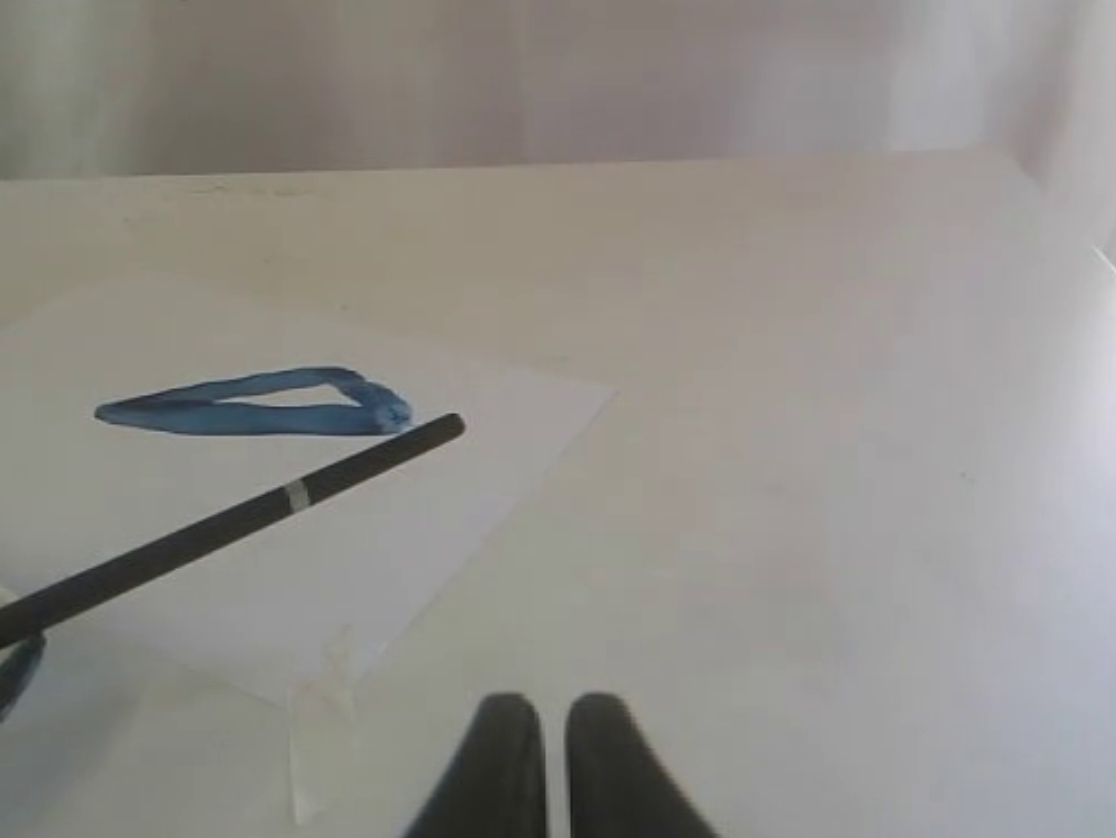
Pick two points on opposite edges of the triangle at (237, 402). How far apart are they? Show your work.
Actual size: about 13.4 cm
Endpoints: (106, 402), (407, 402)
Size in pixels = 407 - 106 = 301 px
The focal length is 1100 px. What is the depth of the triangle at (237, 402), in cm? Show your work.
Distance = focal length * actual size / size in pixels = 1100 * 13.4 / 301 = 49.0 cm
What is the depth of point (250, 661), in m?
0.36
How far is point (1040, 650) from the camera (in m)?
0.34
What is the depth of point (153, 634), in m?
0.37
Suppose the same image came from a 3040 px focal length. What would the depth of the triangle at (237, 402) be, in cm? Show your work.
Distance = focal length * actual size / size in pixels = 3040 * 13.4 / 301 = 135.3 cm
